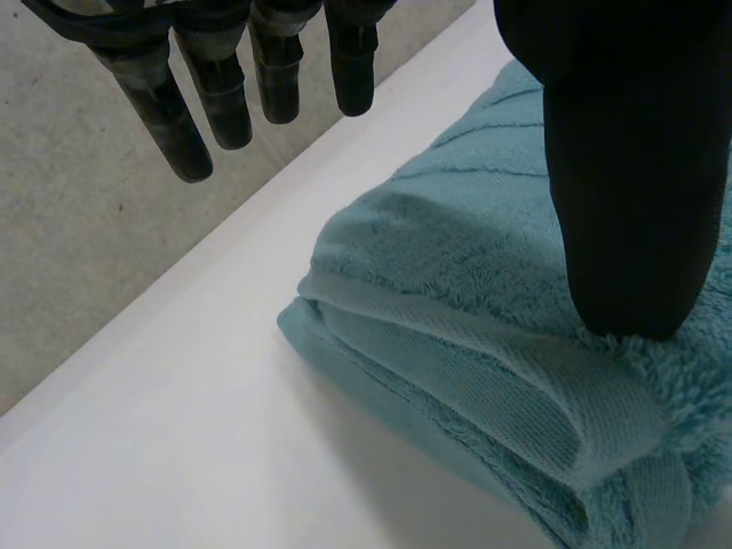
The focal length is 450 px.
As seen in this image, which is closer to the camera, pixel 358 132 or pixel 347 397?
pixel 347 397

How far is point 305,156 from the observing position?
0.638 metres

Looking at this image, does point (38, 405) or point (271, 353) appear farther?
point (38, 405)

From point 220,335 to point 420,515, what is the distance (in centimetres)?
23.4

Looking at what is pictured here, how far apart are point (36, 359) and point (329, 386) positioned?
0.556 metres

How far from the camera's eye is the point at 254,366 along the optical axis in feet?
0.879

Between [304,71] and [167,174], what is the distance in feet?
0.811

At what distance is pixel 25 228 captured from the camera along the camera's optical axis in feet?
1.781

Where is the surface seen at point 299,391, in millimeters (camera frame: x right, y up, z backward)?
(-34, -56, -221)

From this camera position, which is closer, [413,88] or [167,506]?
[167,506]

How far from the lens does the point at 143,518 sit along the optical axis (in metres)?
0.221

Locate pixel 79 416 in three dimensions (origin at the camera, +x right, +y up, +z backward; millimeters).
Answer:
(-252, -121, -389)

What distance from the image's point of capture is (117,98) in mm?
557

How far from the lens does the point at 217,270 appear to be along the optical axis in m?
0.467

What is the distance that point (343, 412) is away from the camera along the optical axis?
0.627 feet

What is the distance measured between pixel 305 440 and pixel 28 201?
1.778 ft

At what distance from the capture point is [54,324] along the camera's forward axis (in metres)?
0.579
